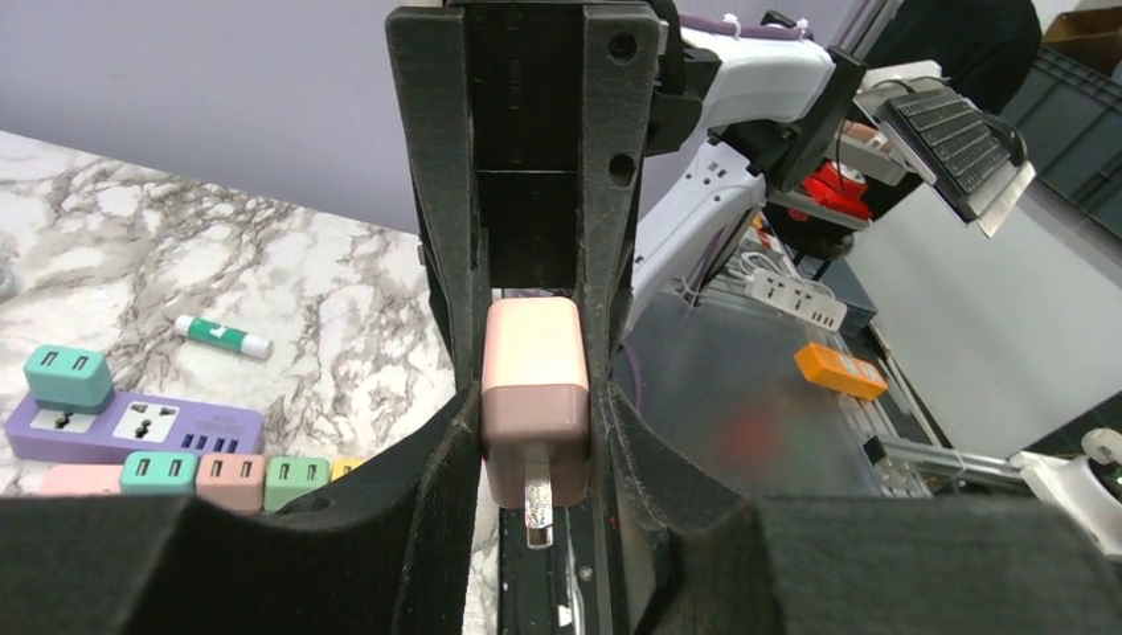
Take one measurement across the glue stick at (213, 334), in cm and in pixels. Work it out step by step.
Actual size ≈ 8.6 cm
Edges: (175, 323), (270, 351)
Size in the image = √((270 - 175)² + (351 - 323)²) = 99 px
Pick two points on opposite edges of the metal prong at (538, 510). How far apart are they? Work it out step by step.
Actual size ≈ 2.0 cm
Edges: (538, 463), (538, 548)
Size in the image = 548 - 463 = 85 px
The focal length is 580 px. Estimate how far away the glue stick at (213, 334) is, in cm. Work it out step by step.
Depth = focal length × actual size / size in the image = 580 × 8.6 / 99 = 50.4 cm
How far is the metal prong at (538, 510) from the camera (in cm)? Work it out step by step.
Depth = focal length × actual size / size in the image = 580 × 2.0 / 85 = 13.6 cm
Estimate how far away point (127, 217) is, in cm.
60.4
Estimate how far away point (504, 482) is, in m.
0.142
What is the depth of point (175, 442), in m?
0.429
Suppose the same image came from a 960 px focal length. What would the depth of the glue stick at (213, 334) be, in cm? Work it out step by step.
Depth = focal length × actual size / size in the image = 960 × 8.6 / 99 = 83.4 cm
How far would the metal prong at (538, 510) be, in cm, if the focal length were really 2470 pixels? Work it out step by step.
Depth = focal length × actual size / size in the image = 2470 × 2.0 / 85 = 58.1 cm
